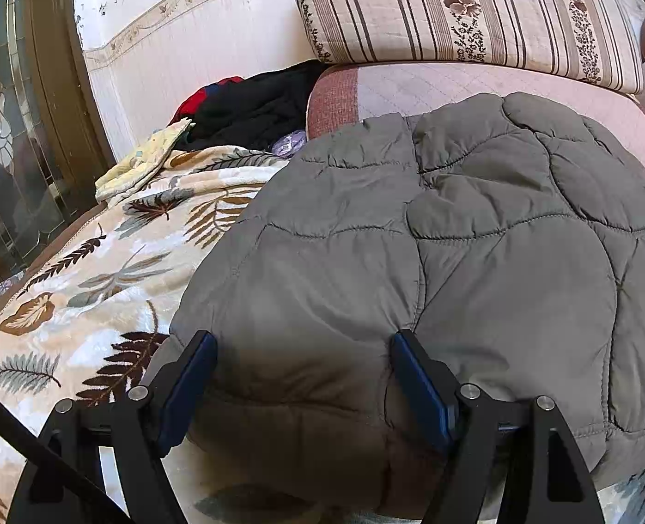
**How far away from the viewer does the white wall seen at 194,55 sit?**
61.5 cm.

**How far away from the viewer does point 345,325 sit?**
11.4 cm.

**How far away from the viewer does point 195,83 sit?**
67.7 cm.

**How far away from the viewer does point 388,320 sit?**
11.3 cm.

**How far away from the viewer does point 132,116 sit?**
79.3 cm.

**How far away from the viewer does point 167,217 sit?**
39.1 cm.

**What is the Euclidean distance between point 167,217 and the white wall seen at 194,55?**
60.2 cm.

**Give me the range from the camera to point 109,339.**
19.6 cm.

